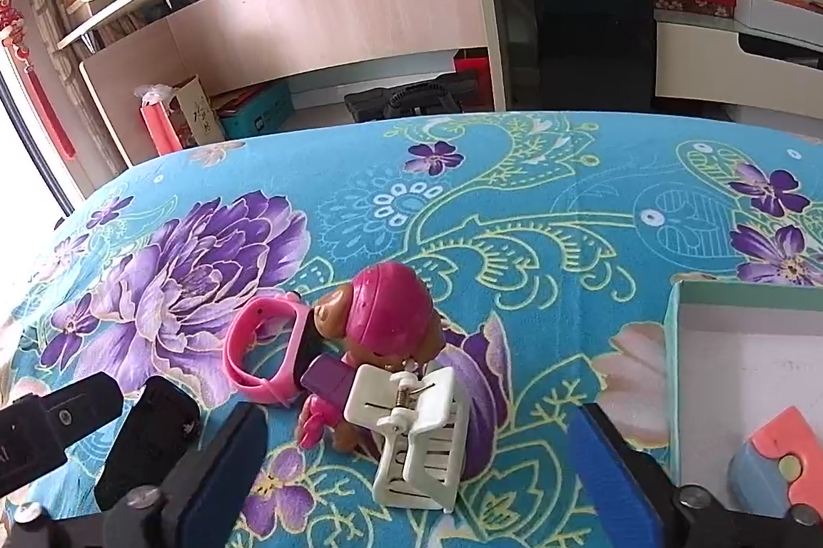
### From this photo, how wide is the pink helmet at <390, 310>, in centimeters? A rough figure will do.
Close to 3 cm.

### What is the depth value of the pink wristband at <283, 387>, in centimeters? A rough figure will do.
I'd say 18 cm.

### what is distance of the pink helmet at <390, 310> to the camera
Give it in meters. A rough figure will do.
Approximately 0.15 m.

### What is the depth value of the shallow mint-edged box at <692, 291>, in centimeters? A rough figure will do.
16 cm from the camera.

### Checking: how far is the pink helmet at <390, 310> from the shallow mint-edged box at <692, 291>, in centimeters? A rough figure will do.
About 13 cm, straight-line.

